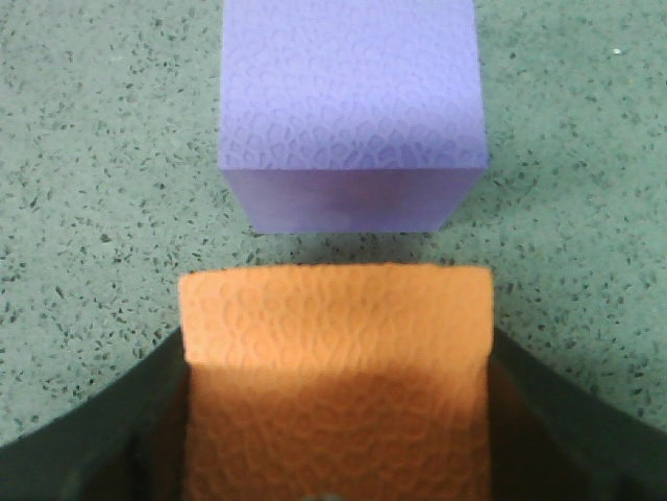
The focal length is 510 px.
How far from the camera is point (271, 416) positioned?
3.50 inches

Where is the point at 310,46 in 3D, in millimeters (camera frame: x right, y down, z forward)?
(-6, -42, 120)

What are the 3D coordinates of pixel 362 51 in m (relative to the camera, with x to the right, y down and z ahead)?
(0.006, -0.041, 0.119)

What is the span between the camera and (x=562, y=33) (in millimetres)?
188

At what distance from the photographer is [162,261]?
0.166 m

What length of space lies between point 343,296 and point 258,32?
6.8 centimetres

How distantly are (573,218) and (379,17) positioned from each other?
9.6cm

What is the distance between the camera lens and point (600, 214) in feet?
0.558

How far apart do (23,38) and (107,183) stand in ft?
0.219

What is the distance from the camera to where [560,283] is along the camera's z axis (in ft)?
0.539

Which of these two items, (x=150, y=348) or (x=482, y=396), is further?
(x=150, y=348)

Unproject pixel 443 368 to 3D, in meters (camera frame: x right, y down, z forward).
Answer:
(0.020, 0.025, 0.092)

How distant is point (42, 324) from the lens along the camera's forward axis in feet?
0.527

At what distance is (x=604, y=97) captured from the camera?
7.13 inches

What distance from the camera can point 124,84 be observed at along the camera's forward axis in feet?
0.598

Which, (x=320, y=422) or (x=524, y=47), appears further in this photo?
(x=524, y=47)

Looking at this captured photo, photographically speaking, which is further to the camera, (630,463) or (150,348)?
(150,348)

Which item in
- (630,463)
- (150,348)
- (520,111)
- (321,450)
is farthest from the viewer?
(520,111)

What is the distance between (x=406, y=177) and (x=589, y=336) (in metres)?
0.088

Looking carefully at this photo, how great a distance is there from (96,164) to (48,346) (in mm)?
60

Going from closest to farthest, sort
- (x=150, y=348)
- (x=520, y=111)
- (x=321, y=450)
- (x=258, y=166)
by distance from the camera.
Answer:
(x=321, y=450) → (x=258, y=166) → (x=150, y=348) → (x=520, y=111)

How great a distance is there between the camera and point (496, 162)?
0.175 metres

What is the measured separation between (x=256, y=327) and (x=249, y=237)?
8.0 centimetres
